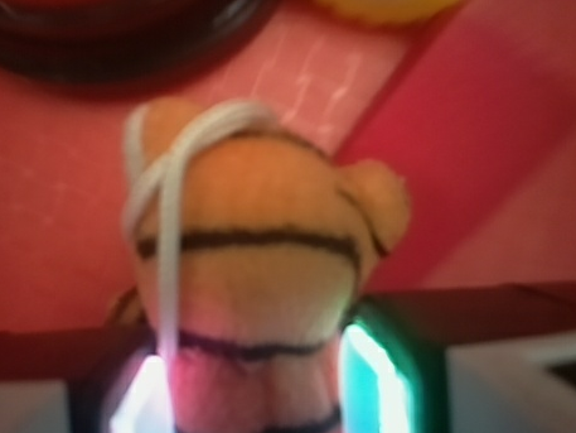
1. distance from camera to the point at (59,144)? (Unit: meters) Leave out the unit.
0.091
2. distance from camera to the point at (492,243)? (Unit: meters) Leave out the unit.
0.097
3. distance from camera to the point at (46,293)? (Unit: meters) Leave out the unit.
0.092
